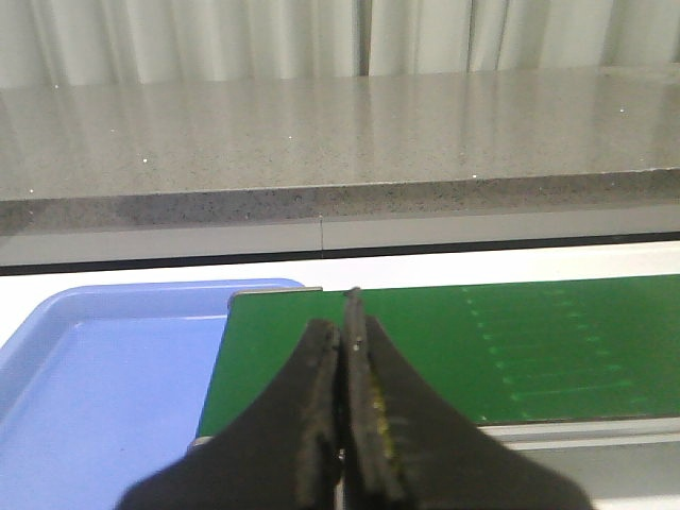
the point at (62, 403) distance from viewpoint (centimetres): 42
the point at (48, 179) range from camera (centimetres): 62
estimated depth of the point at (260, 149) (centimetres): 71
farther object (the point at (638, 242) | the point at (67, 308)): point at (638, 242)
est. distance the point at (67, 308) to the point at (234, 284) (centimetres): 16
